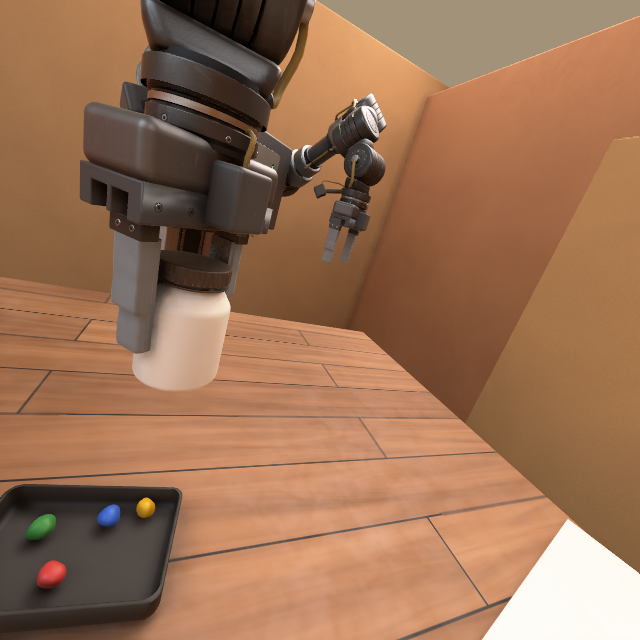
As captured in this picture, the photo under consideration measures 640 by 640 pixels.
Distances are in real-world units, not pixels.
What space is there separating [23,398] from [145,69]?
39.0cm

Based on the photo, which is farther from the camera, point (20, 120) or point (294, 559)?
point (20, 120)

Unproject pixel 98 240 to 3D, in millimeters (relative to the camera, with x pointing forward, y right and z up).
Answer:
(1522, -1107, 397)

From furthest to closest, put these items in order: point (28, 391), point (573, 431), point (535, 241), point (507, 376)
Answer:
point (535, 241) > point (507, 376) > point (573, 431) > point (28, 391)

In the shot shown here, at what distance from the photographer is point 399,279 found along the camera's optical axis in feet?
5.88

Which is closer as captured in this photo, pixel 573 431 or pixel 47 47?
pixel 573 431

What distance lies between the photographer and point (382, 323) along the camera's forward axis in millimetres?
1879

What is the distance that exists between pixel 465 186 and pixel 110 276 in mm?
1846

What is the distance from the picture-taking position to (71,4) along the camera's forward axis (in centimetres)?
119.8

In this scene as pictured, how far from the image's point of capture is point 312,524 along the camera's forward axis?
1.020 feet

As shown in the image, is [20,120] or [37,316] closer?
[37,316]

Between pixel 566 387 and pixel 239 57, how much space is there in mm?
860

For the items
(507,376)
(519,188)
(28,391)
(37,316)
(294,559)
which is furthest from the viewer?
(519,188)

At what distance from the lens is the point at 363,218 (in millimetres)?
680

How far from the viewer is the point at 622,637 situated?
0.29 meters

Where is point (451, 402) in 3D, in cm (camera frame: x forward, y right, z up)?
(134.6, 58.1, -36.5)

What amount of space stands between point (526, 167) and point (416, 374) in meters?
1.00

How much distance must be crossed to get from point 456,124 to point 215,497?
1.90 meters

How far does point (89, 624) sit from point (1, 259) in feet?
6.16

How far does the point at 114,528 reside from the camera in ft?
0.83

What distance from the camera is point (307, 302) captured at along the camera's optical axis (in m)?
2.06

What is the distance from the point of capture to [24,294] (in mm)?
575

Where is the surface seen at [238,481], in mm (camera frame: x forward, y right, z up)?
(333, -89, -176)
